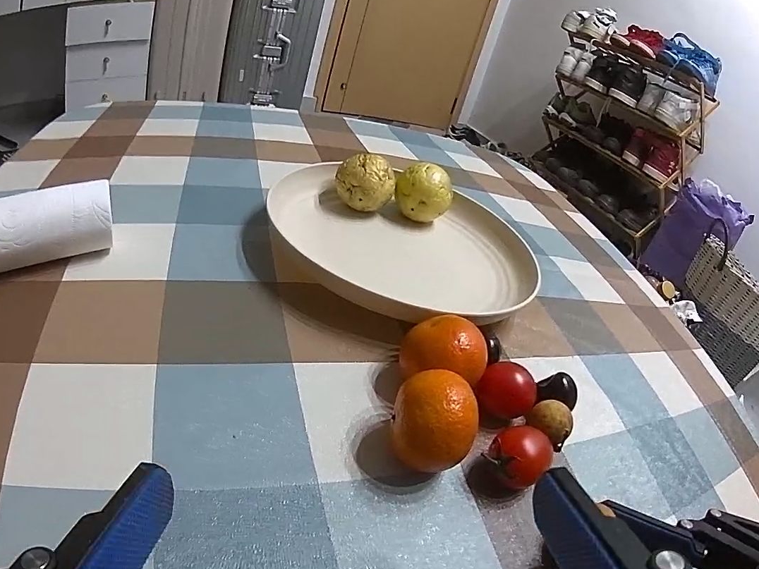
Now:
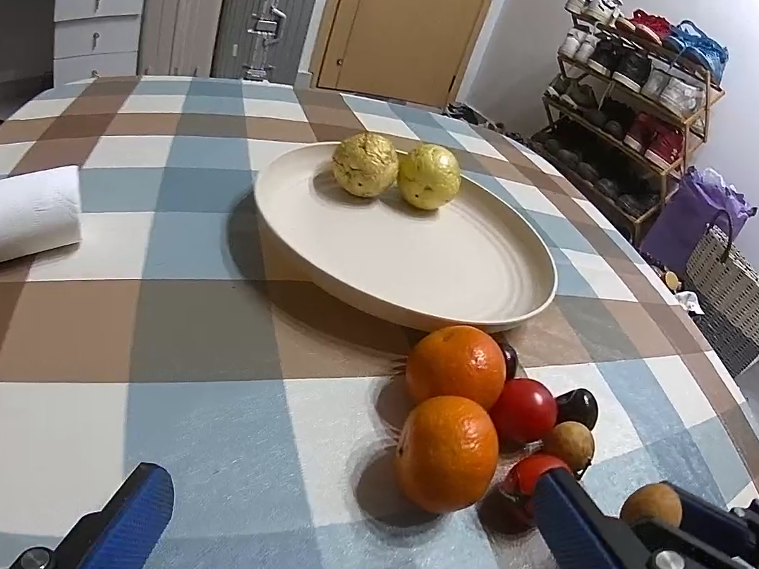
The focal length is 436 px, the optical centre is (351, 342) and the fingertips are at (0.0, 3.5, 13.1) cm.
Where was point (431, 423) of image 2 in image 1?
[417, 388]
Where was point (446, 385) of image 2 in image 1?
[433, 361]
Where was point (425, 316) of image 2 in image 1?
[418, 308]
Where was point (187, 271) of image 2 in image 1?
[207, 274]
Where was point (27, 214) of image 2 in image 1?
[65, 221]
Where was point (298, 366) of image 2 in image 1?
[305, 353]
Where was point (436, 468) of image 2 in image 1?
[422, 426]
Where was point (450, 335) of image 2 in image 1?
[437, 322]
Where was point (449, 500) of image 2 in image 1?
[435, 458]
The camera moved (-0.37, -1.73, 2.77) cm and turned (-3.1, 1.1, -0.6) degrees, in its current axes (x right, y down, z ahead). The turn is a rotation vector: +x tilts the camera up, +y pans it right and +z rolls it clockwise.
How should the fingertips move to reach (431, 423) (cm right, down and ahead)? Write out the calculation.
In image 1: (417, 388)
Lens distortion: small
Without the rotation = (417, 388) rotated by (3.1, -1.1, 0.6) degrees = (408, 365)
Disparity in y = 365 - 423 = -58 px
Pixels from centre = 365 - 342 = 23 px
Depth = (focal length × move down - pixels from centre × move ahead) / disparity = (436 × (-1.73) - 23 × 2.77) / (-58) = (-754.28 - 63.71) / (-58) = -817.99 / (-58) = 14.1 cm
Right of the camera = (x - centre x) × depth / focal length = (431 - 351) × 14.1 / 436 = 2.6 cm
Down from the camera = (y - centre y) × depth / focal length = (423 - 342) × 14.1 / 436 = 2.6 cm
Offset = (right, down, depth) - fingertips = (2.6, 2.6, 14.1) - (0.0, 3.5, 13.1) = (2.6, -0.9, 1.0) cm
If I closed now, would that point be between the fingertips? maybe
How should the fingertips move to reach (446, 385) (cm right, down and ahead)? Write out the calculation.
In image 1: (433, 361)
Lens distortion: small
Without the rotation = (433, 361) rotated by (3.1, -1.1, 0.6) degrees = (424, 338)
Disparity in y = 338 - 385 = -47 px
Pixels from centre = 338 - 342 = -4 px
Depth = (focal length × move down - pixels from centre × move ahead) / disparity = (436 × (-1.73) - (-4) × 2.77) / (-47) = (-754.28 - (-11.08)) / (-47) = -743.2 / (-47) = 15.8 cm
Right of the camera = (x - centre x) × depth / focal length = (446 - 351) × 15.8 / 436 = 3.4 cm
Down from the camera = (y - centre y) × depth / focal length = (385 - 342) × 15.8 / 436 = 1.6 cm
Offset = (right, down, depth) - fingertips = (3.4, 1.6, 15.8) - (0.0, 3.5, 13.1) = (3.4, -1.9, 2.7) cm
If I closed now, would that point be between the fingertips? no
